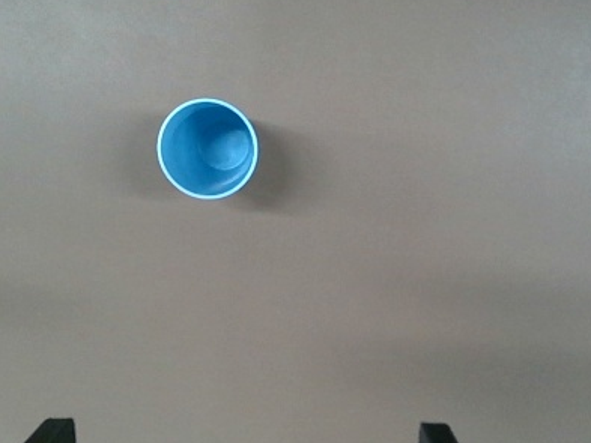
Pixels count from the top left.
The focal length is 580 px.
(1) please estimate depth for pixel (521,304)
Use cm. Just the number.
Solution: 57.5
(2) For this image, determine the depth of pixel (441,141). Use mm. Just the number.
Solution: 551
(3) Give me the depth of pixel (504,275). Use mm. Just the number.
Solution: 571
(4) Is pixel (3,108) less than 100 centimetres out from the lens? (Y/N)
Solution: Y
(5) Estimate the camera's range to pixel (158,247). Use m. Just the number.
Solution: 0.570
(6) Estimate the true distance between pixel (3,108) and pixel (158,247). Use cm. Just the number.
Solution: 19.7
